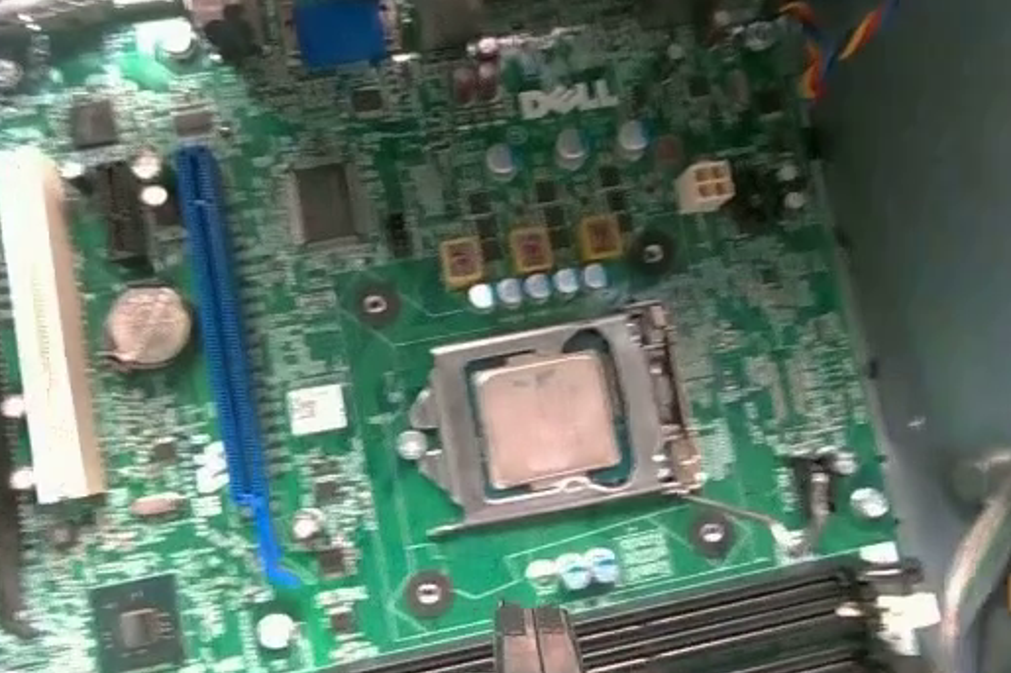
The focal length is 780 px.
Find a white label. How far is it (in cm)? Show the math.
Position in the image: (317, 409)
Endpoints: (288, 413), (345, 405)
Apparent size = sqrt((345 - 288)**2 + (413 - 405)**2) = 58 px
Real size ~ 1.5 cm
Depth = focal length * real size / apparent size = 780 * 1.5 / 58 = 20.2 cm
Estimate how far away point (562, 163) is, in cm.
20.8
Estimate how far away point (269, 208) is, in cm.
20.4
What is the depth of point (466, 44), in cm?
21.0
